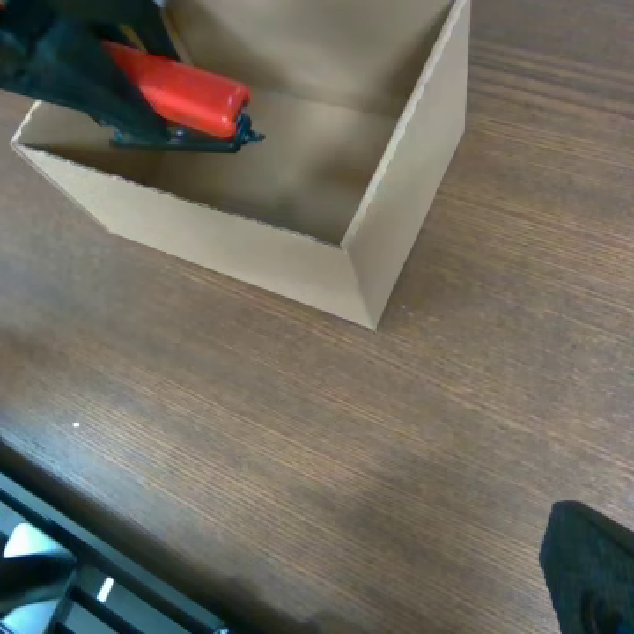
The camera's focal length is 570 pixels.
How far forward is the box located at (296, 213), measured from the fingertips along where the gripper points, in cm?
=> 27.3
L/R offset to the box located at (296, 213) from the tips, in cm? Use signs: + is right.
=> 1.3
